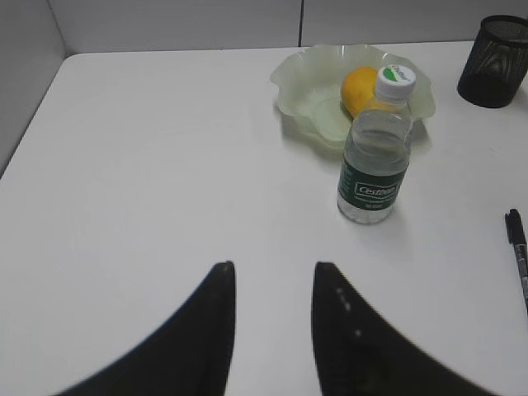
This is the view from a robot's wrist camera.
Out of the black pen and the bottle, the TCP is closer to the bottle.
